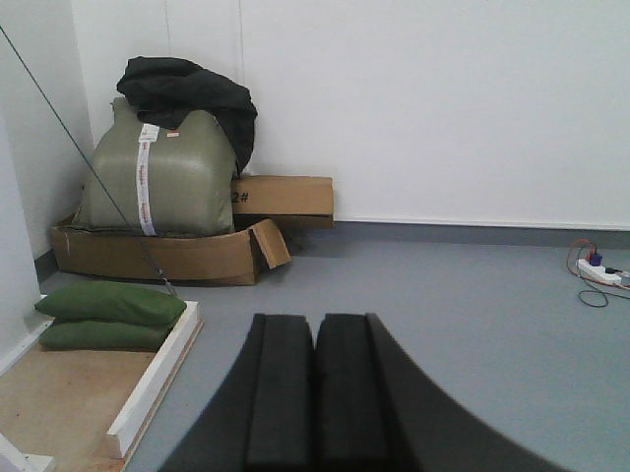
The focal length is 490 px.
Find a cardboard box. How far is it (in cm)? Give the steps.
Location: (228, 260)
Edges: (54, 251), (287, 252)
Apparent span = √((287 - 54)² + (252 - 251)²) = 233 px
Real span ≈ 97.6 cm
Distance from the camera = focal length · real span / apparent span = 490 · 97.6 / 233 = 205.3 cm
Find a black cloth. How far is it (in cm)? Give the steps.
Location: (167, 88)
Edges: (125, 68), (253, 136)
Apparent span = √((253 - 125)² + (136 - 68)²) = 145 px
Real span ≈ 59.6 cm
Distance from the camera = focal length · real span / apparent span = 490 · 59.6 / 145 = 201.4 cm
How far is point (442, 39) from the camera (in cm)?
214.4
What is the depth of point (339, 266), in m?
2.208
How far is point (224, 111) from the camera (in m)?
2.089
